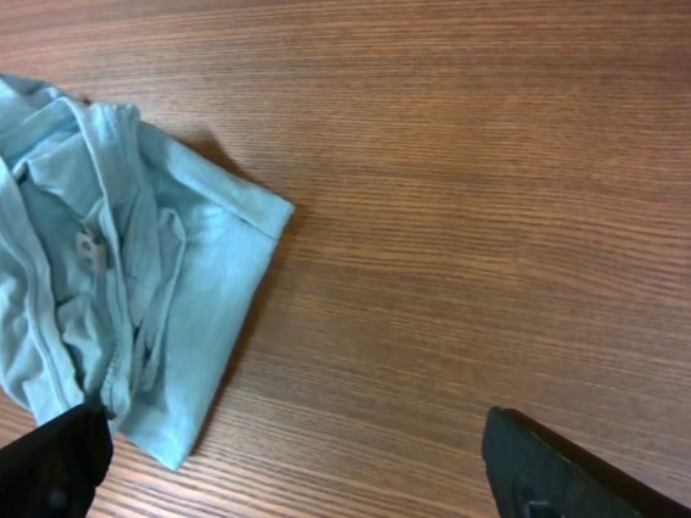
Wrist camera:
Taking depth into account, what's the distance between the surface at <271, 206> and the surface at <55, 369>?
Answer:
15.7 cm
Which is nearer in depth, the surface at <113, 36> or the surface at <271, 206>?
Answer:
The surface at <271, 206>
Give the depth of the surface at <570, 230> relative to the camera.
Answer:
24.0 cm
